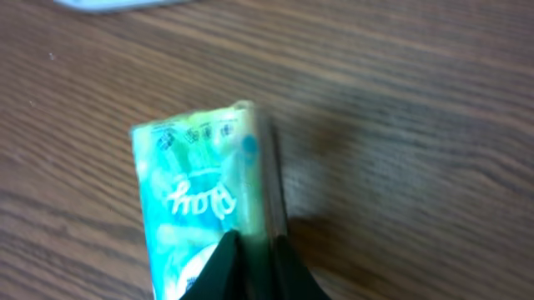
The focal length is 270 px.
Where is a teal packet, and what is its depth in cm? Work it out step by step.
Pixel: (206, 169)
Endpoints: (144, 215), (280, 196)
Apparent span = √((280 − 144)² + (215 − 196)²) = 137 px
Physical span ≈ 5.2 cm
Depth = focal length × physical span ÷ apparent span = 270 × 5.2 ÷ 137 = 10.2 cm
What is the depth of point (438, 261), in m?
0.098
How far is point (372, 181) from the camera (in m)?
0.105
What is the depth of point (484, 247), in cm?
9.5
